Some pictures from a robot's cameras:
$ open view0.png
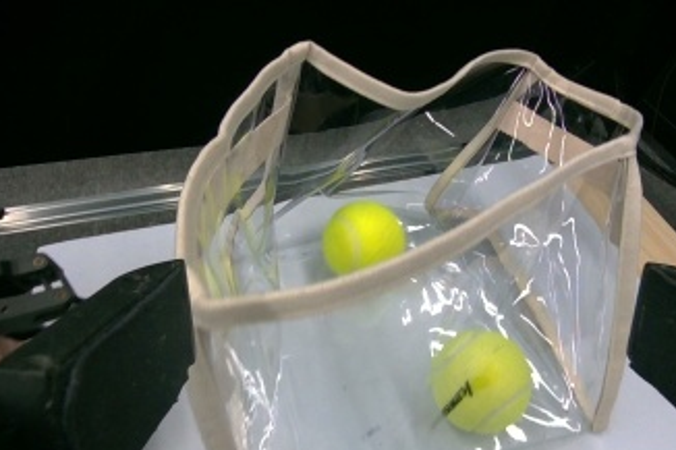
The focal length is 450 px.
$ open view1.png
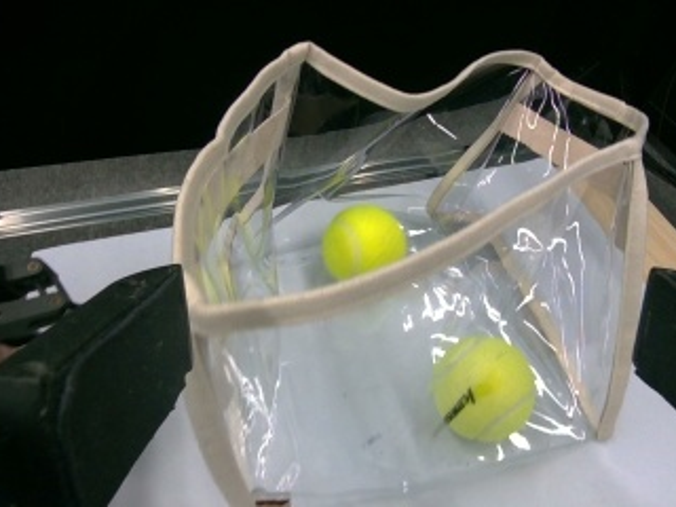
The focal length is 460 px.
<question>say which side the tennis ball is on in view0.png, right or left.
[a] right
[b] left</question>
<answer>a</answer>
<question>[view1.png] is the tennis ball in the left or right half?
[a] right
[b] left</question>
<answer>a</answer>
